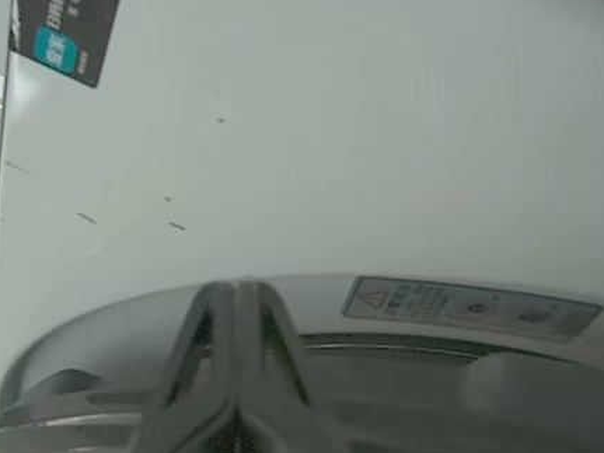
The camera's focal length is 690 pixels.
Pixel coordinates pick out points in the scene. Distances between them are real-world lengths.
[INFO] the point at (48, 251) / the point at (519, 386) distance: 16 cm.
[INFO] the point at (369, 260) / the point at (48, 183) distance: 10 cm.
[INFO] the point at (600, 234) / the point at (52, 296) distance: 19 cm.
